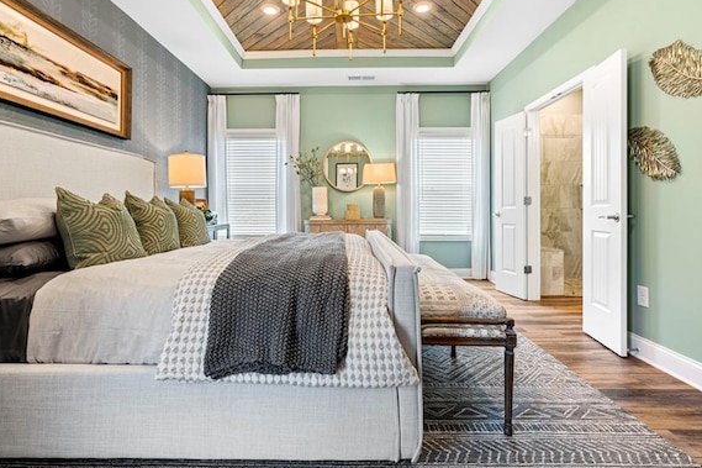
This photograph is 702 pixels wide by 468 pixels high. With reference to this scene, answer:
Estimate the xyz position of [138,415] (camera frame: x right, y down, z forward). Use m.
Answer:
(-0.78, 0.67, 1.48)

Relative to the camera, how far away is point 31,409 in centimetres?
147

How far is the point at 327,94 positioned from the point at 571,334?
4039 mm

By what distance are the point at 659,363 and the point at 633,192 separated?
1126mm

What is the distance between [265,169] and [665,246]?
4379 millimetres

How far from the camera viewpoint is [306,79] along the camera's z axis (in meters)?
5.10

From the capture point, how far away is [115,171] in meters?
3.11

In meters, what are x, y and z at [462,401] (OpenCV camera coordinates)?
(0.56, 0.85, 2.04)

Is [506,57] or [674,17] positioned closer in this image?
[674,17]

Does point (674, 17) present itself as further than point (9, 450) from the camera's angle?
Yes

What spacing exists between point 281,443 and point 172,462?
1.47ft

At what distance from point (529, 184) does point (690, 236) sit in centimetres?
203

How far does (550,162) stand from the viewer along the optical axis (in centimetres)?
526

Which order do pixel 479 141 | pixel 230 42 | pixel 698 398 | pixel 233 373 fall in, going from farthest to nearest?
1. pixel 479 141
2. pixel 230 42
3. pixel 698 398
4. pixel 233 373

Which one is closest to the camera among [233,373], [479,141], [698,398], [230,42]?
[233,373]

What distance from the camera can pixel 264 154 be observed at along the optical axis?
5404mm

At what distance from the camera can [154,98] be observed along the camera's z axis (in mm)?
3843

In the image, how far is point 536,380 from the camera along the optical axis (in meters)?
2.31

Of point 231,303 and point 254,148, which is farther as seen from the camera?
point 254,148

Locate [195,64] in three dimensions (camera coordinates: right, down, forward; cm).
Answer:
(-180, -195, 455)

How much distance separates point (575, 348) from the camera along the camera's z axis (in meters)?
2.87

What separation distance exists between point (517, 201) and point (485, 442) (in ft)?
10.6

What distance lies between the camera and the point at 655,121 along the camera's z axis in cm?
254
